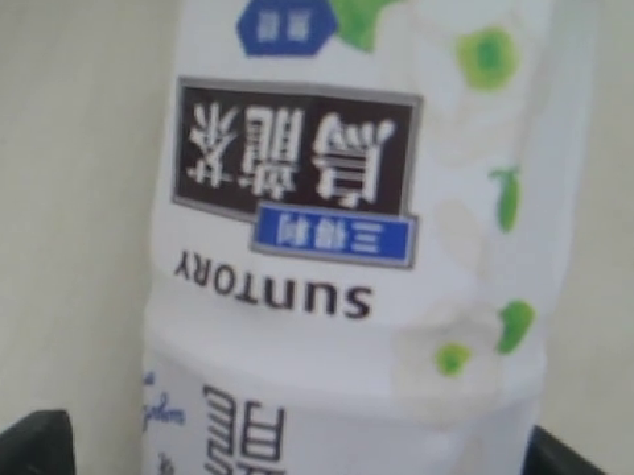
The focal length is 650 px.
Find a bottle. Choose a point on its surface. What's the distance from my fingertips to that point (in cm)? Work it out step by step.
Where the fingertips would meet: pixel (290, 460), depth ≈ 12.0 cm
Bottle: pixel (365, 197), depth ≈ 7.4 cm
Ahead = object depth - fingertip depth = 7.4 - 12.0 = -4.6 cm
Right of the fingertips ≈ 0.8 cm
Down from the fingertips ≈ -4.2 cm
Total distance = sqrt(ahead^2 + right^2 + down^2) = sqrt((-4.6)^2 + 0.8^2 + (-4.2)^2) = 6.3 cm
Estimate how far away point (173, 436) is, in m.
0.093
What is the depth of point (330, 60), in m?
0.072
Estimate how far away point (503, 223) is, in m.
0.077
